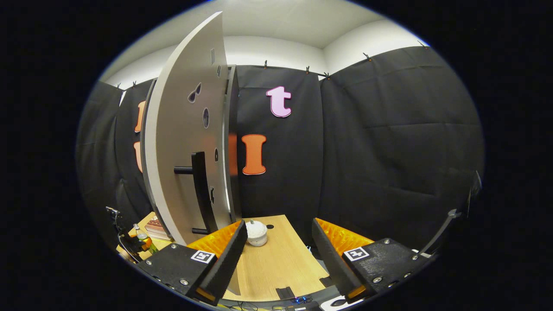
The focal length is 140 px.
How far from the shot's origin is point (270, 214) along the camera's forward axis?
42.82 inches

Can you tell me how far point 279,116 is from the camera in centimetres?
104.4

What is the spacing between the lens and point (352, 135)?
87.0 cm

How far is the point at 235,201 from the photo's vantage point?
559mm

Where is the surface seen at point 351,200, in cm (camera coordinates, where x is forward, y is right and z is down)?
(84.6, 53.0, 33.8)

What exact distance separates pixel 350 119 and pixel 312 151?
0.424 metres

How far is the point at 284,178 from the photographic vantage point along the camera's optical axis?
108.6 cm

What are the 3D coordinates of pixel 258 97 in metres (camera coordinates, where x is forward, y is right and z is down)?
(0.994, -0.148, -0.545)

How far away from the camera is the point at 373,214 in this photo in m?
0.651

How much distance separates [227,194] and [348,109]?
39.86 inches

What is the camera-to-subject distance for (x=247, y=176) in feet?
3.385

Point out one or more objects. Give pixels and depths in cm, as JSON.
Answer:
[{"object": "small white lidded pot", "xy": [256, 233], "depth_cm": 62.7}]

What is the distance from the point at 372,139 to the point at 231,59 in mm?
1891

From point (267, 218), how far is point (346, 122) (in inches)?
41.01

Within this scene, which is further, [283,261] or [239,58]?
[239,58]

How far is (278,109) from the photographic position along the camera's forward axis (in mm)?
1035

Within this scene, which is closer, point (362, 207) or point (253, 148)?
point (362, 207)

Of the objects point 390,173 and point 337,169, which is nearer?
point 390,173
